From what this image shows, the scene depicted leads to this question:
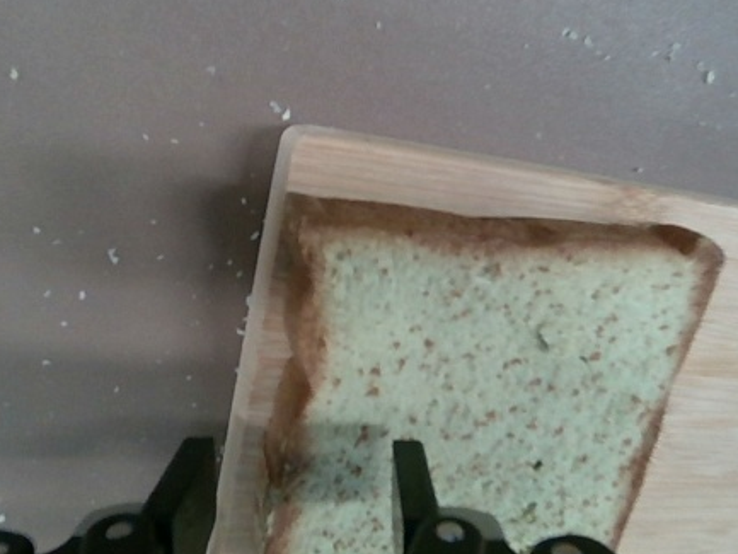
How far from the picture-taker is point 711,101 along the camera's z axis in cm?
19.5

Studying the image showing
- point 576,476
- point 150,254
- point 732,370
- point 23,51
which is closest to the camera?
point 23,51

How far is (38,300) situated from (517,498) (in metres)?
0.137

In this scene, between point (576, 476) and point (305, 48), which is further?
point (576, 476)

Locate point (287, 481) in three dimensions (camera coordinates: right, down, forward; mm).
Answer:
(-20, 49, 162)

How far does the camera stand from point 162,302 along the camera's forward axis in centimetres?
17.2

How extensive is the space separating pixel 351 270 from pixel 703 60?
125mm

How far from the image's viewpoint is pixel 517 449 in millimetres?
180

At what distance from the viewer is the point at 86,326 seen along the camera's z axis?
0.552 feet

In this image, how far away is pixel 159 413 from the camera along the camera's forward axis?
0.183m

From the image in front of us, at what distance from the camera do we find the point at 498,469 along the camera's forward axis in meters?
0.181

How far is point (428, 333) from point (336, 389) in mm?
25

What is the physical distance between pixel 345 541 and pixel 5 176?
0.124 m

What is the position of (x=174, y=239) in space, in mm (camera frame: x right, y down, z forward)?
(-50, -10, 167)

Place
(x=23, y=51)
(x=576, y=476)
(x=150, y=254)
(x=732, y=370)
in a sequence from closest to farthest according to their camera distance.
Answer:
(x=23, y=51) → (x=150, y=254) → (x=576, y=476) → (x=732, y=370)

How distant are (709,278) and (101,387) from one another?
0.164m

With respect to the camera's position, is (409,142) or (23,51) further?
(409,142)

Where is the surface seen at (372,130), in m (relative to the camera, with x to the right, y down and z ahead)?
(0.001, -0.038, 0.170)

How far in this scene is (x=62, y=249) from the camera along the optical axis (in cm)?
16.0

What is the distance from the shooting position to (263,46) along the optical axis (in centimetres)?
15.6

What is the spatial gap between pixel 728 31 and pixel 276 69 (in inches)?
5.16

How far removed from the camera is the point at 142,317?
0.172 metres

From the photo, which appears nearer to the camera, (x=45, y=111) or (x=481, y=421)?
(x=45, y=111)
